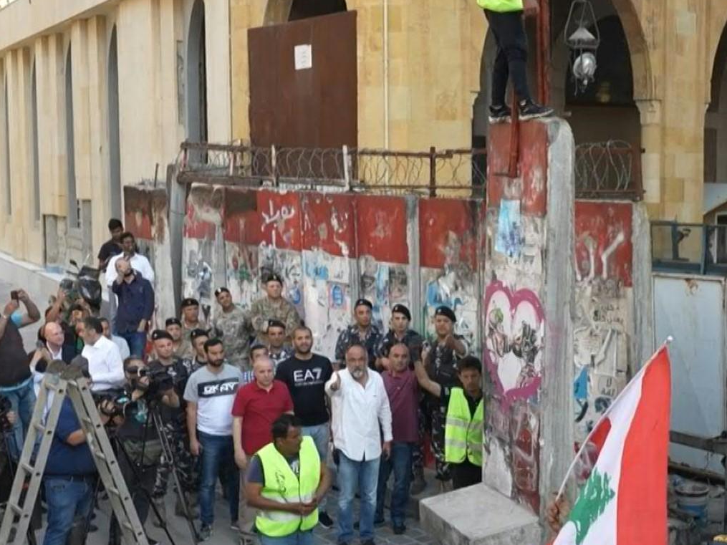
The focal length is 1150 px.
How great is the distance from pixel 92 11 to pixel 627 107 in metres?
13.2

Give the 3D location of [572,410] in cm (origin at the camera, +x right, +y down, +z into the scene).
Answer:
(156, 103, 850)

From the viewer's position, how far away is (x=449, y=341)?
11.1m

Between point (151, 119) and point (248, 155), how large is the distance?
5891mm

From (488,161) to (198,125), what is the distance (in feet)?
48.9

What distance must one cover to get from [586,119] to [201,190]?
8.28 meters

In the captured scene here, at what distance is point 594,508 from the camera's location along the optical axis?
5895 mm

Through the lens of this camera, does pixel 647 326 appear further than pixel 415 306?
No

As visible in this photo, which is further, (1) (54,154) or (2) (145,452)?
(1) (54,154)

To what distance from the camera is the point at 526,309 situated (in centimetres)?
860

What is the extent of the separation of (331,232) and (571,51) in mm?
8005

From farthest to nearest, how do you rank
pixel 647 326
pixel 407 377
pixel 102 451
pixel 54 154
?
pixel 54 154
pixel 407 377
pixel 647 326
pixel 102 451

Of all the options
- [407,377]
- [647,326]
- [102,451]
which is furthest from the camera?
[407,377]

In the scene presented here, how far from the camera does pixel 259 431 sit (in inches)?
376

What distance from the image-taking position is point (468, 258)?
11850 mm

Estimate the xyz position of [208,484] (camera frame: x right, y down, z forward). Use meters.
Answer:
(-1.38, 1.90, 10.60)

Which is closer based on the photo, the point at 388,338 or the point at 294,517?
the point at 294,517

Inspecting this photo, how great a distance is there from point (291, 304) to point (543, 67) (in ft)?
21.3

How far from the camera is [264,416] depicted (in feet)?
31.3

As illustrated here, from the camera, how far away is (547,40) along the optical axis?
29.3 ft

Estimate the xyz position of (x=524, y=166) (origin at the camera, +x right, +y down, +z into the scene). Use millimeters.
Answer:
(1217, -801, 8624)

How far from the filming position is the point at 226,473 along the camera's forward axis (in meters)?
11.0

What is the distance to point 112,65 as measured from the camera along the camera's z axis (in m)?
28.2
